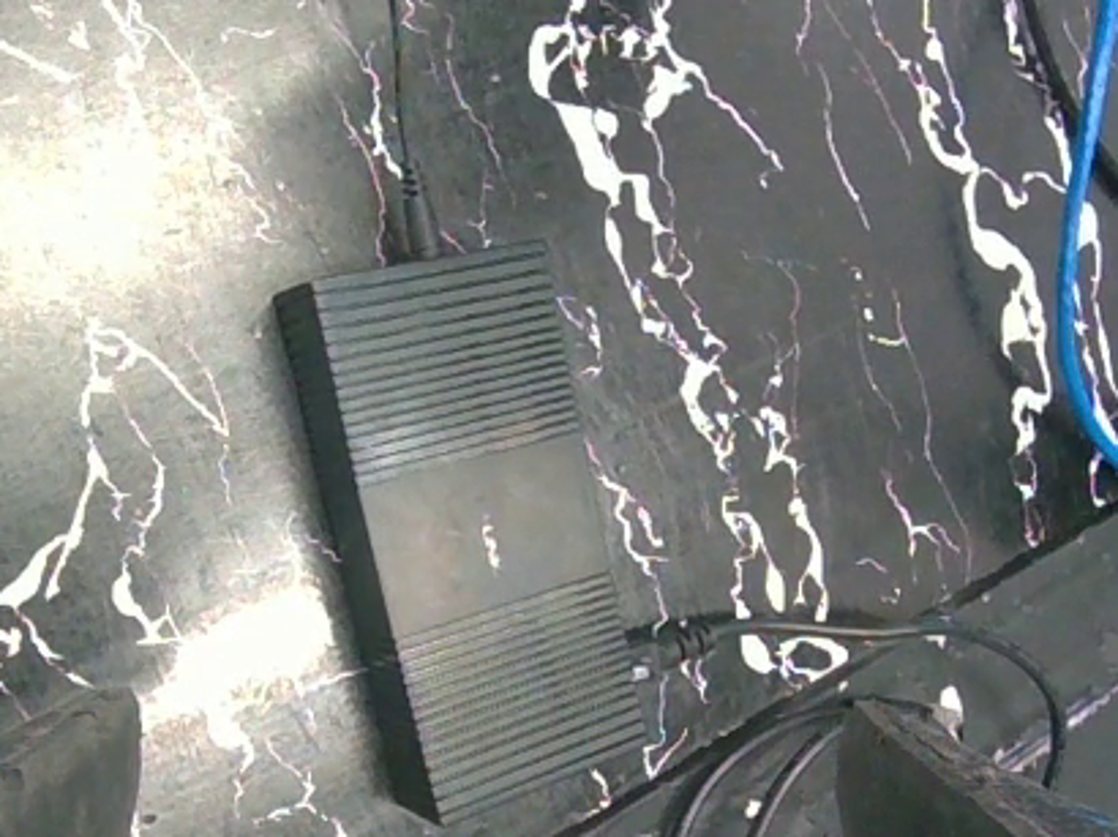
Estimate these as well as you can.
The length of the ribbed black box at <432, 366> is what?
Roughly 0.137 meters.

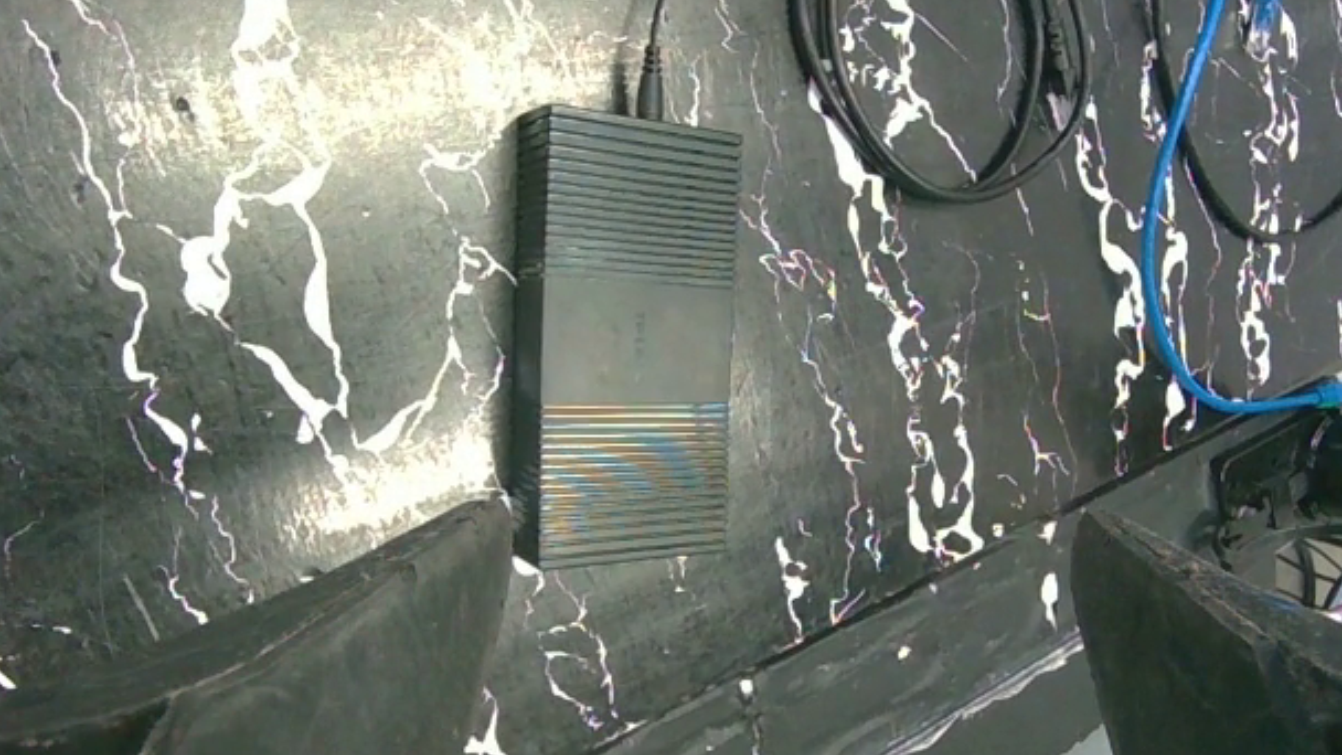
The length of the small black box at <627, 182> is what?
Roughly 0.137 meters.

